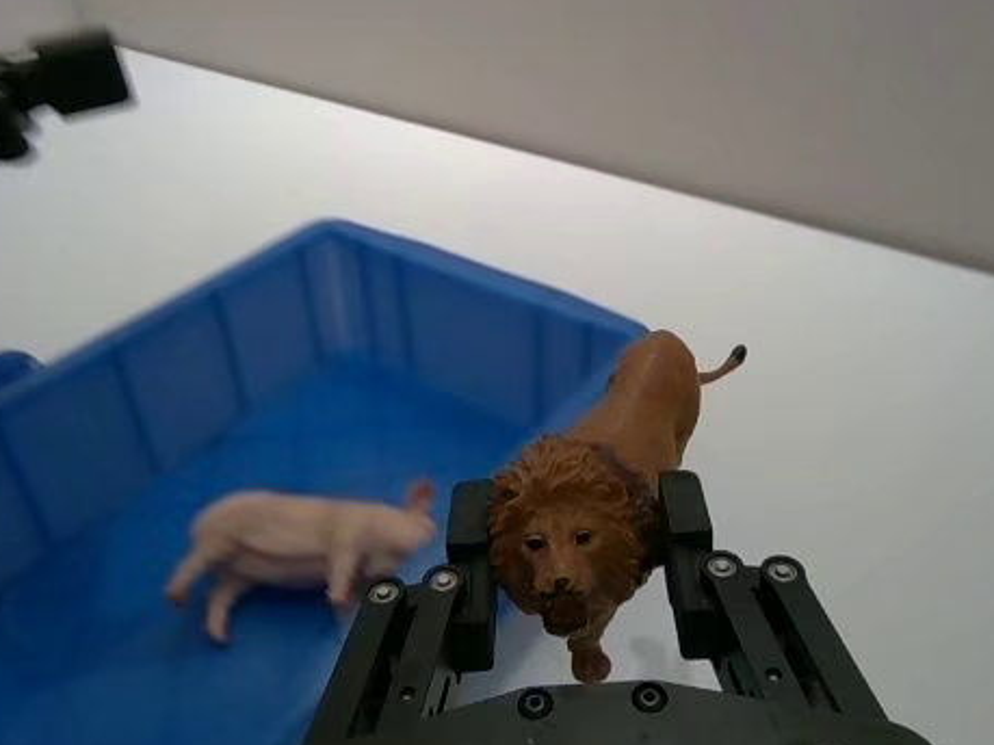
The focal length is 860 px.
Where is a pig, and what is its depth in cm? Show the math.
Position in the image: (260, 536)
Edge pixels: (166, 587), (431, 507)
Size in the image = √((431 - 166)² + (587 - 507)²) = 277 px
Actual size ≈ 9.7 cm
Depth = focal length × actual size / size in the image = 860 × 9.7 / 277 = 30.1 cm
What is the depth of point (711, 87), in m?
0.552
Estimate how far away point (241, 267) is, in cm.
36.6
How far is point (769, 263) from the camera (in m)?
0.510
